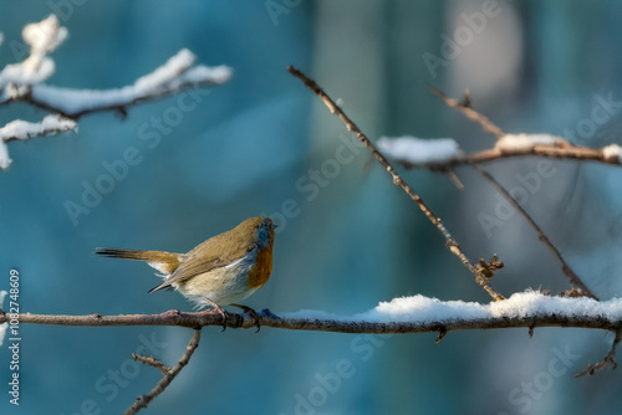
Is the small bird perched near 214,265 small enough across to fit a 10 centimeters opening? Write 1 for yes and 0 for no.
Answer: 1
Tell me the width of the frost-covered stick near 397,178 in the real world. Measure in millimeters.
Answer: 6 millimeters
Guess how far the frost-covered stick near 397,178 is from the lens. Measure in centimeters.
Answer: 60.2 centimeters
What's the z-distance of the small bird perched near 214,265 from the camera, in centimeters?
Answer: 71.5 centimeters
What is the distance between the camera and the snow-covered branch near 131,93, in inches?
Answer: 25.8 inches
